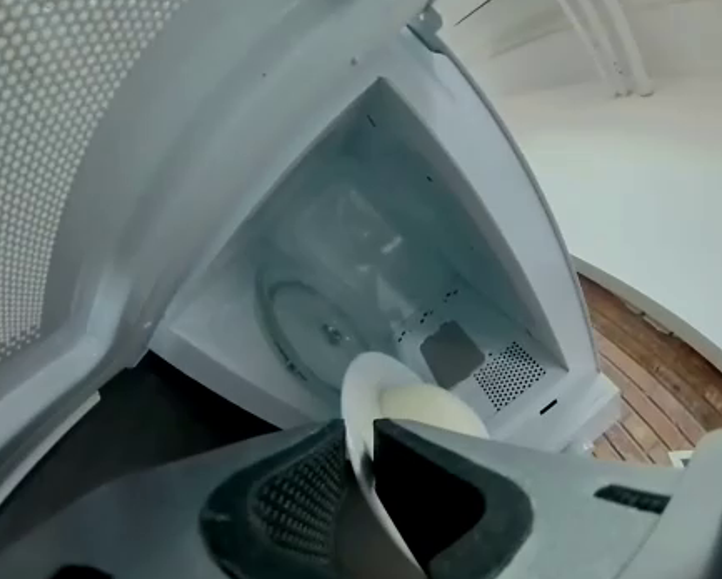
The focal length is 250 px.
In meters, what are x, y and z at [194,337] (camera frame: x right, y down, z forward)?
(-0.106, 0.030, 0.141)

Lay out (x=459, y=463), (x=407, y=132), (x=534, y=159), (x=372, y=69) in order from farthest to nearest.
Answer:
(x=534, y=159), (x=407, y=132), (x=372, y=69), (x=459, y=463)

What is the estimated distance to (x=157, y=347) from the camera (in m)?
0.132

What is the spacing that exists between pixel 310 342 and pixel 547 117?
7.545 ft

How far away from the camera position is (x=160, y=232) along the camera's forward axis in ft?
0.229

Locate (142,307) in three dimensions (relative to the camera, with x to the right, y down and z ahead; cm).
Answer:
(-9.8, 0.8, 9.2)

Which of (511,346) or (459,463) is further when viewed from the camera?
(511,346)

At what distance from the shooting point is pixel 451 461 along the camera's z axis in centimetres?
6.7

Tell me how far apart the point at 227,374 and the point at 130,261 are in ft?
0.352

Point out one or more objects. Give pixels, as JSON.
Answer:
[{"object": "glass turntable", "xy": [312, 322]}]

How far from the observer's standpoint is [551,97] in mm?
1557

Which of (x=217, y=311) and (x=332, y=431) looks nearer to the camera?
(x=332, y=431)

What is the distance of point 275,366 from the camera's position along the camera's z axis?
0.615 ft

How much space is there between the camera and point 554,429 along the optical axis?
0.206m

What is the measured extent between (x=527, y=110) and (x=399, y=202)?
94.23 inches

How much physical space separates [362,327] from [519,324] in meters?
0.223

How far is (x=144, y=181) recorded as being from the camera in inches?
2.11

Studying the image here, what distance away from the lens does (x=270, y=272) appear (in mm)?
288
